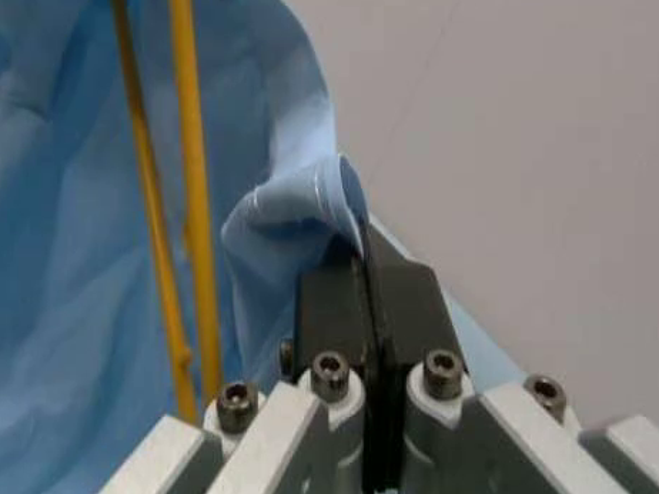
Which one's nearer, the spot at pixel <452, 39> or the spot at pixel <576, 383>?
the spot at pixel <576, 383>
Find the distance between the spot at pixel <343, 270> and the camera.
4.8 inches
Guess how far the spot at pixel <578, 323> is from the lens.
21.1 inches
